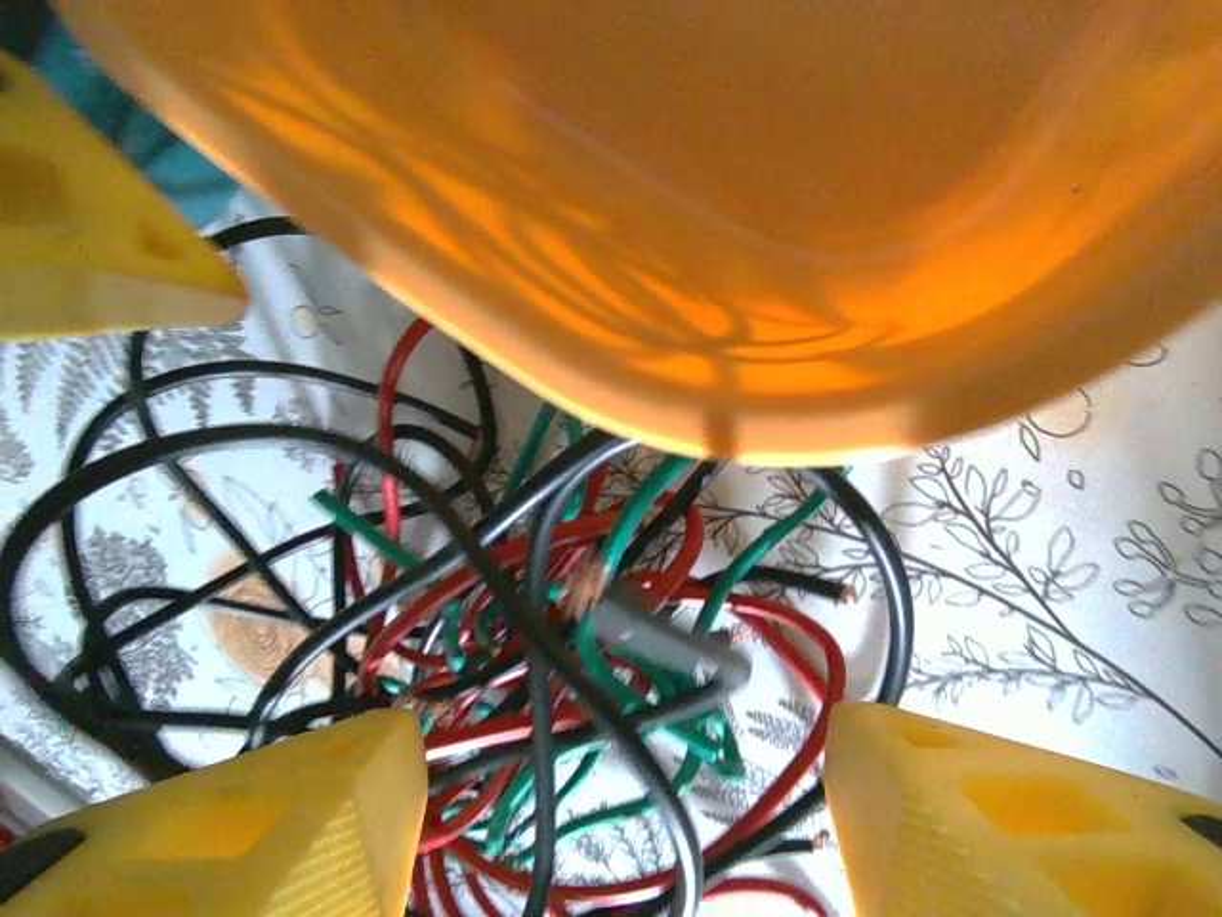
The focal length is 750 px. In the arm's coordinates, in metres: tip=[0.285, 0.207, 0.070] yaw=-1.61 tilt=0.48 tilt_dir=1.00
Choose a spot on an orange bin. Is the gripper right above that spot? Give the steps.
Orange bin: pixel (753, 230)
Spot straight below the gripper: (733, 597)
Offset right in the image ≈ 0.000 m
Offset up in the image ≈ 0.066 m
Image right, in the arm's axes = (cos(yaw), sin(yaw)) = (cos(-1.61), sin(-1.61)) = (-0.039, -0.999)
Image up, in the arm's axes = (-sin(yaw), cos(yaw)) = (0.999, -0.039)
Move = offset right × image right + offset up × image up = 0.000 × (-0.039, -0.999) + 0.066 × (0.999, -0.039) = (0.066, -0.003) m
Goal = tip + move = (0.285, 0.207) + (0.066, -0.003) = (0.351, 0.204) m
Length of the move = √(0.066² + (-0.003)²) = 0.066 m
Lined up (within 0.02 m)? 0.066 ≥ 0.02, so no
